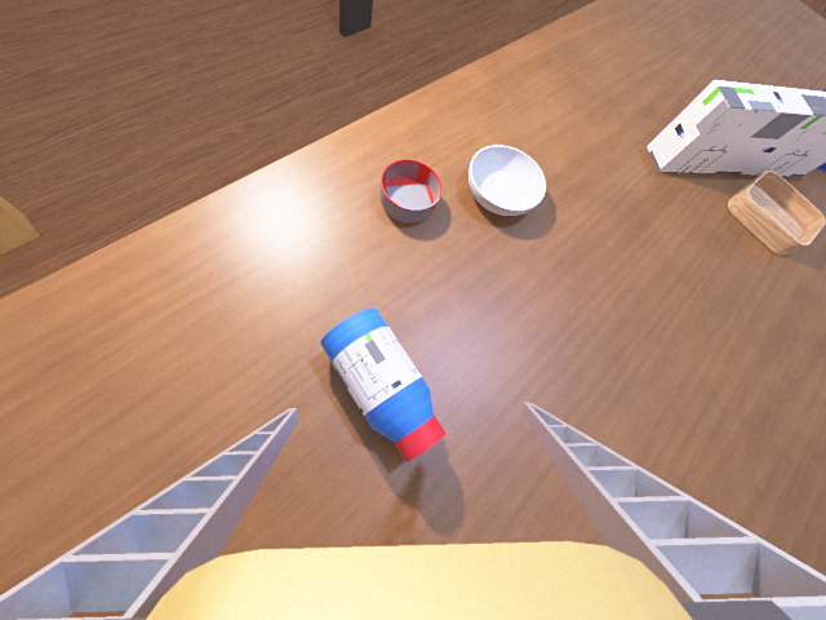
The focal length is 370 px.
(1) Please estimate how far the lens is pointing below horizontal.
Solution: 66°
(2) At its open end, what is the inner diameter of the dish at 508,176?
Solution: 3 inches
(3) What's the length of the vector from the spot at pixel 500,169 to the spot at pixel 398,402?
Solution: 10 inches
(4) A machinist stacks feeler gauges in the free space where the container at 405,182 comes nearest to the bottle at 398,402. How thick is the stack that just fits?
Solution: 4 inches
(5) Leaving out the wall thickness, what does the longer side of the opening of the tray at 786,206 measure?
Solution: 3 inches
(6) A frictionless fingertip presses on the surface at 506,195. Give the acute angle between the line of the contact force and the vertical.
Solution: 0°
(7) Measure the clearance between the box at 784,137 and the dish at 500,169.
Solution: 6 inches
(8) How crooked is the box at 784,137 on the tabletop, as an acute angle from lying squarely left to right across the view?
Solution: 8°
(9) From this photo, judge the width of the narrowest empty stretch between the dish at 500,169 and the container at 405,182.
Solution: 1 inch
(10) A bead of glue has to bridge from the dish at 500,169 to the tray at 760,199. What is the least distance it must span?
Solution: 9 inches
